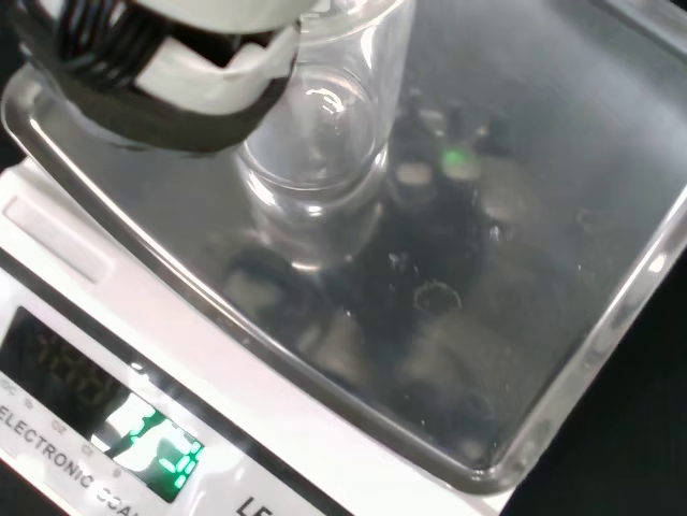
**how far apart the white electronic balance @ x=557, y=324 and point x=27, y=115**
Approximately 16.9cm

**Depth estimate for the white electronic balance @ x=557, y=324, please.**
Approximately 18.6cm

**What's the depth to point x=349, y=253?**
Approximately 19.2cm

